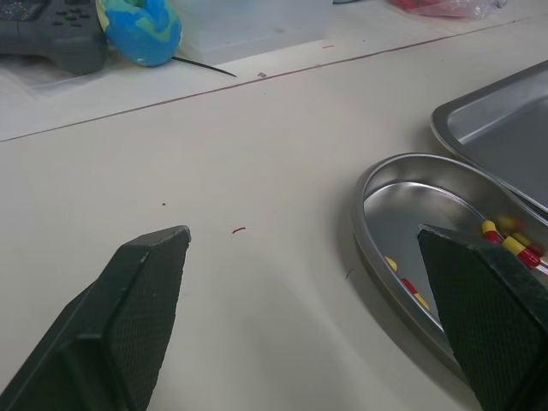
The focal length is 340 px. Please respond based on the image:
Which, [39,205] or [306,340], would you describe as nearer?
[306,340]

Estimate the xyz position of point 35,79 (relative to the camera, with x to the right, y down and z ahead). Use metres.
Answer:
(-0.194, -0.103, 0.269)

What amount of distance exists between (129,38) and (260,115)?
0.119 metres

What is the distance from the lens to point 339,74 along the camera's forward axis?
0.327 metres

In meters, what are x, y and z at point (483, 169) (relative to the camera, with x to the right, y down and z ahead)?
(0.133, -0.024, 0.214)

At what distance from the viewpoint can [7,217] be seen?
0.177m

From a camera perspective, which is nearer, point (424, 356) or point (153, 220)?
point (424, 356)

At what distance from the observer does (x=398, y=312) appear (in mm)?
159

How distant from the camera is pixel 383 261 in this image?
0.156 metres

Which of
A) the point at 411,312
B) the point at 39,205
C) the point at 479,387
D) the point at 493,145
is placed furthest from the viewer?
the point at 493,145

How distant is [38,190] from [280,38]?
262 millimetres

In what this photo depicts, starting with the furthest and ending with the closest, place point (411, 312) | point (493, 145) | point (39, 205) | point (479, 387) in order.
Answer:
point (493, 145) > point (39, 205) > point (411, 312) > point (479, 387)

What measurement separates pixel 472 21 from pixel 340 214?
463mm

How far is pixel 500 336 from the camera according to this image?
2.57 inches

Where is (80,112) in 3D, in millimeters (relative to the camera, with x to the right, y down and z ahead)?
(-144, -69, 245)

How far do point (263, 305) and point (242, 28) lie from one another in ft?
0.847

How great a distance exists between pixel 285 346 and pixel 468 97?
252mm

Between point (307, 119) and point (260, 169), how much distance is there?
0.240ft

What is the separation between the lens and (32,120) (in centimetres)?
23.4

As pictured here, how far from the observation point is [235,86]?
295 millimetres

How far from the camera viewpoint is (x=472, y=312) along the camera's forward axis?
74 millimetres

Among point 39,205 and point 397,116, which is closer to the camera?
point 39,205

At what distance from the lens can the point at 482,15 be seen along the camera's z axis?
0.493m
